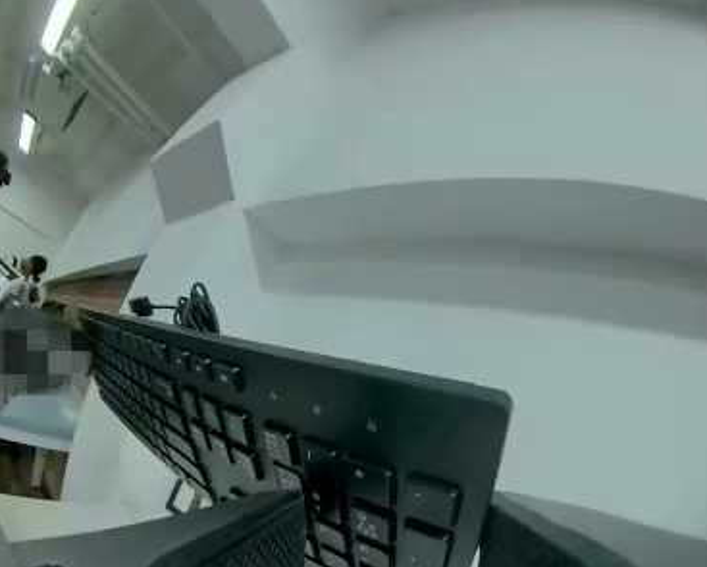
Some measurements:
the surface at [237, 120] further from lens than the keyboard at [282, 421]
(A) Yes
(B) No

A

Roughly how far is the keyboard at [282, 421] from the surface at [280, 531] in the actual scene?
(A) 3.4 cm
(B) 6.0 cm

A

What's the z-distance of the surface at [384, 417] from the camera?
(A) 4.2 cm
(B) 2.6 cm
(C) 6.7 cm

C

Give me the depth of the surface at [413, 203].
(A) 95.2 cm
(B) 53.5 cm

B

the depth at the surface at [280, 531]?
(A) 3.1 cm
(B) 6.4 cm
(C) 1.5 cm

B

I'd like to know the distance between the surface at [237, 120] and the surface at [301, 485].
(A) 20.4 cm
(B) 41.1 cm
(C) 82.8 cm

C

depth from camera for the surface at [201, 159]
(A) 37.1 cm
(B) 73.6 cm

B

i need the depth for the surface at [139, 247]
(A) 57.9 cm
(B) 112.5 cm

B

